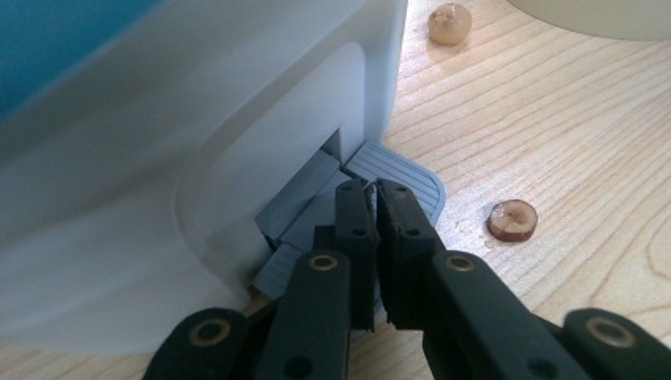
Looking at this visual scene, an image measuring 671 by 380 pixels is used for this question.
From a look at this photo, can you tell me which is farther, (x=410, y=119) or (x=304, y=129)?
(x=410, y=119)

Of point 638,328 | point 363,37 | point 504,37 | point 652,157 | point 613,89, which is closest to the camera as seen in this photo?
point 638,328

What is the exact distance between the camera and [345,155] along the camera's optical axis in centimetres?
12.3

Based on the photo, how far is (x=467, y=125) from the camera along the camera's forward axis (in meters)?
0.153

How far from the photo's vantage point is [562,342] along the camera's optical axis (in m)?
0.055

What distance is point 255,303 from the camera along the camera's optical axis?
9.8 centimetres

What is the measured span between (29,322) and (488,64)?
193 millimetres

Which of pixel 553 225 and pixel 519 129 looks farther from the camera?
pixel 519 129

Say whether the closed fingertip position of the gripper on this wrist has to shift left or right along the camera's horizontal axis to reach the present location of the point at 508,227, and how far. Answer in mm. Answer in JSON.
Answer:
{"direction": "right", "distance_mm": 52}

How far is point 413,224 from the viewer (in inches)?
3.10

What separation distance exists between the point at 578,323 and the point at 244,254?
7.8 cm

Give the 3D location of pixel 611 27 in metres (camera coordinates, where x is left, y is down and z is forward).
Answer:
(-0.139, -0.082, 0.171)

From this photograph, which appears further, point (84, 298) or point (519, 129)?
point (519, 129)

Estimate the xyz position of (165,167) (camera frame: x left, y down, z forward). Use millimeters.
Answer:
(27, -4, 53)

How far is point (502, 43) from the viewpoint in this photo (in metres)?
0.179

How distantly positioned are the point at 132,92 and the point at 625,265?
0.488ft

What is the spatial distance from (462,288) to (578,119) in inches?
5.20

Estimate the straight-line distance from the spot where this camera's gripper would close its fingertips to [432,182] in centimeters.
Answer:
2.6

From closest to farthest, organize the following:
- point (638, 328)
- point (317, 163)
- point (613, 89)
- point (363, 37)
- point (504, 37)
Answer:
point (638, 328) < point (363, 37) < point (317, 163) < point (613, 89) < point (504, 37)

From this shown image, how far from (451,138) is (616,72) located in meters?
0.091

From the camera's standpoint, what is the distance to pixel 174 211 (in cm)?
6.1

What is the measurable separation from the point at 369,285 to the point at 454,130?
0.099 m

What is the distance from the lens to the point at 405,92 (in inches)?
6.58

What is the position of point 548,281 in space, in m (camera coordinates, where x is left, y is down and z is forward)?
(-0.072, 0.031, 0.115)

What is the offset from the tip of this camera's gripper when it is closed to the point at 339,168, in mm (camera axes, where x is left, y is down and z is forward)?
(8, -15, 6)

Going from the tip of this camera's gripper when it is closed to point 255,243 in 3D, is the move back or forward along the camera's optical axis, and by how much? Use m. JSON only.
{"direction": "back", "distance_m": 0.022}

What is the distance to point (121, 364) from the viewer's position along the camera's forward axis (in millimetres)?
113
